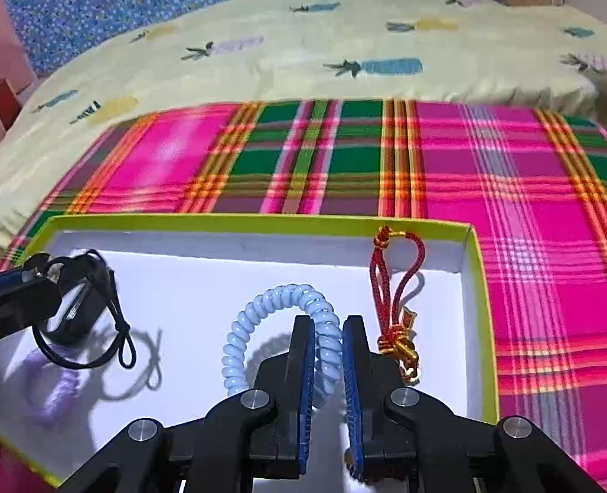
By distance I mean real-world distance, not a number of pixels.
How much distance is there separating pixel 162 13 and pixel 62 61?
45.0cm

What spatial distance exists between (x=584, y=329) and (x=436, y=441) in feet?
0.454

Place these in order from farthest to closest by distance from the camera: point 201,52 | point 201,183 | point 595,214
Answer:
point 201,52
point 201,183
point 595,214

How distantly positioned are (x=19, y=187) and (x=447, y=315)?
0.650 m

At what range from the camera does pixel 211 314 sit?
185 millimetres

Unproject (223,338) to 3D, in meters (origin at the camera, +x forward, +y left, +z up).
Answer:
(0.175, 0.040, -0.046)

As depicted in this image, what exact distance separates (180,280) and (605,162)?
1.062 ft

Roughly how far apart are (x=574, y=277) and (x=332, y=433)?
0.152 metres

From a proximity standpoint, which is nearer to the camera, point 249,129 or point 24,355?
point 24,355

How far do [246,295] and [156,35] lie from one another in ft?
3.782

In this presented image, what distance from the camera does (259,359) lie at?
165 mm

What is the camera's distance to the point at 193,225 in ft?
0.645

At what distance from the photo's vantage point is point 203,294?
0.194 m

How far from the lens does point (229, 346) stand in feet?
0.454

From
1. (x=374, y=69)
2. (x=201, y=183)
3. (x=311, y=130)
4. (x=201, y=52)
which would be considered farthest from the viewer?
(x=201, y=52)

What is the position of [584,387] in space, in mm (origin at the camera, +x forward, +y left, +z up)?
(122, -129, -67)

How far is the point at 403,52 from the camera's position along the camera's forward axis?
1.909 feet

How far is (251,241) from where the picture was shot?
195 millimetres

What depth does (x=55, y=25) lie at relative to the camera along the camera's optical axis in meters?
0.943

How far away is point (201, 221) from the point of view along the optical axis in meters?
0.194

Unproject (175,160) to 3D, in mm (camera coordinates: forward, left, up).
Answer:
(297, 112, 74)

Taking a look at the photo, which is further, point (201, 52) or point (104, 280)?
point (201, 52)

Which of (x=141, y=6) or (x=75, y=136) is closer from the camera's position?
(x=75, y=136)
